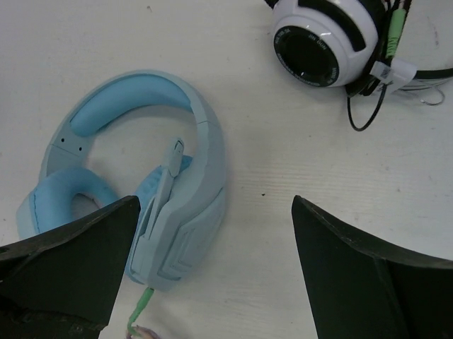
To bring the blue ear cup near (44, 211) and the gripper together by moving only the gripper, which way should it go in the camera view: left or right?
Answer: left
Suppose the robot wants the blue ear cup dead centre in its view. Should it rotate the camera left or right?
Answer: left
